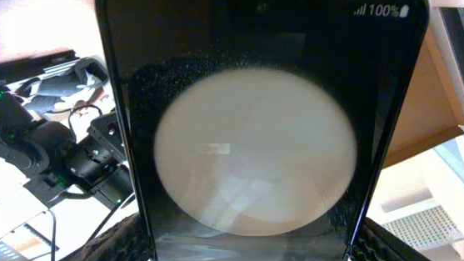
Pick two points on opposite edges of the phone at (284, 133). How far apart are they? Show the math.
Actual span ≈ 7.4 cm
Opposite edges: (122, 133), (391, 133)
Apparent span = 391 - 122 = 269 px
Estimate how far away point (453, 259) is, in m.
1.73
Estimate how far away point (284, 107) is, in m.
0.07
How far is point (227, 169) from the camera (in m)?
0.08
